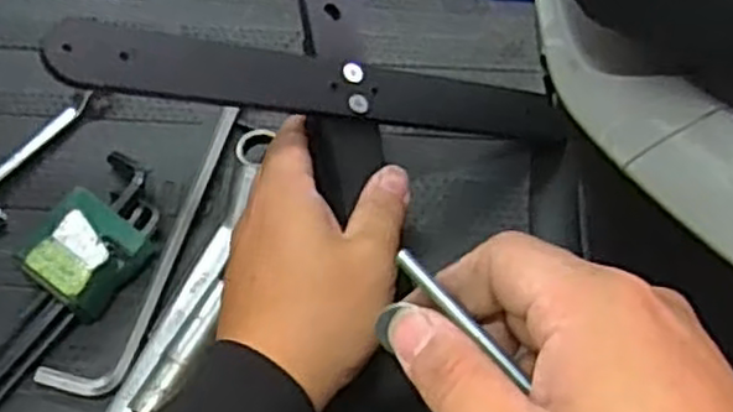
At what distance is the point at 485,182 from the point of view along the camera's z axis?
0.502 m

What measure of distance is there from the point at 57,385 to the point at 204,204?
0.402 feet

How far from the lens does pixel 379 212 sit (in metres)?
0.400

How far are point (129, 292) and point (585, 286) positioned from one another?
0.963ft

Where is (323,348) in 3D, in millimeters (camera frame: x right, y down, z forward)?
(-17, 57, 355)

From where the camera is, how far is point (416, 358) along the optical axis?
10.84 inches

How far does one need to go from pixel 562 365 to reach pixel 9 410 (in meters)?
0.317

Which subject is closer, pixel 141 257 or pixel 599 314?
pixel 599 314

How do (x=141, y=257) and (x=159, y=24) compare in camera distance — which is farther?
(x=159, y=24)

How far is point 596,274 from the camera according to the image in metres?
0.249

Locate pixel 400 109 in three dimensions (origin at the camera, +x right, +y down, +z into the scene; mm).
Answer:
(21, -60, 546)

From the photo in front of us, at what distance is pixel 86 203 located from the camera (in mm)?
465

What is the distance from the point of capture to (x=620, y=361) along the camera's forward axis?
0.227 metres

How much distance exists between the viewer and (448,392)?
0.849 ft

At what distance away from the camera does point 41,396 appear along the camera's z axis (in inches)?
17.51

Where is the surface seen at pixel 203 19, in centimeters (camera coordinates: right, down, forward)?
(-10.5, -12.1, 57.0)

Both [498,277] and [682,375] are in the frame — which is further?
[498,277]

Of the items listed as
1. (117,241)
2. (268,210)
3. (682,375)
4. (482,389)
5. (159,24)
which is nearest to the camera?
(682,375)

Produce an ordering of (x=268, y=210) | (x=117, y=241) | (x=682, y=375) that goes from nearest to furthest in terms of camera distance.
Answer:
(x=682, y=375), (x=268, y=210), (x=117, y=241)

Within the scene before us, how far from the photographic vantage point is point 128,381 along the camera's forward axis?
1.454 feet

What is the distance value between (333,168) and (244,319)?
9.7cm

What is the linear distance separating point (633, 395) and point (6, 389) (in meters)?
0.337

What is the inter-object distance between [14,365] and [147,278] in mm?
79
